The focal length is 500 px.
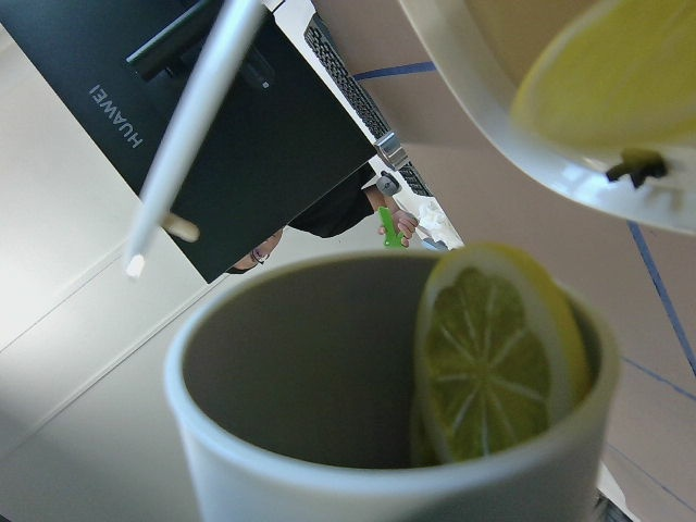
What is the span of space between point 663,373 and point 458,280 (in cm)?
51.0

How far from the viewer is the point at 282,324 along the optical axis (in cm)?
14.6

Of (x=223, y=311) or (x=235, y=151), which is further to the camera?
(x=235, y=151)

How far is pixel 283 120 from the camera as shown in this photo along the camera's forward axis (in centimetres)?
75.0

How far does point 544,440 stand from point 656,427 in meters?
0.714

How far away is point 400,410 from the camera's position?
0.164 m

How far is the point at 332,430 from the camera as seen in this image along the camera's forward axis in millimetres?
154

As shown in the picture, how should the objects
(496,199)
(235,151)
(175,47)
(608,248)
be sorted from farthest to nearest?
(235,151), (175,47), (496,199), (608,248)

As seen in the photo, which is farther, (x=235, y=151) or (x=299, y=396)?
(x=235, y=151)

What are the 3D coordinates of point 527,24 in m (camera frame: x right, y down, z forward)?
(0.061, -0.080, 0.171)

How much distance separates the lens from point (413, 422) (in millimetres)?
156

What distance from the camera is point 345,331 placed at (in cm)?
15.7

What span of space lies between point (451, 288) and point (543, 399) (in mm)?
39

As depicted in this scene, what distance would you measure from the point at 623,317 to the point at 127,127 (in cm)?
68.7

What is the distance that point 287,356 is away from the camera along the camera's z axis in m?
0.148

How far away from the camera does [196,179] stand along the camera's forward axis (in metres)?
0.734

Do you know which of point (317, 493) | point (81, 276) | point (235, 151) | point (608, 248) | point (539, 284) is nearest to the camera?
point (317, 493)

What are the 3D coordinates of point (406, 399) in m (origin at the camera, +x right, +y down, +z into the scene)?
(0.018, 0.046, 0.164)

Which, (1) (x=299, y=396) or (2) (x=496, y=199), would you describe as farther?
(2) (x=496, y=199)

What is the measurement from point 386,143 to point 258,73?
0.219 meters

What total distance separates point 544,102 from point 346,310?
9.5 cm

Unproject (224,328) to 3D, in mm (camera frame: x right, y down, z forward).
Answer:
(-33, 18, 133)

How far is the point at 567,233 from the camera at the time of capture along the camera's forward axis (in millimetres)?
498
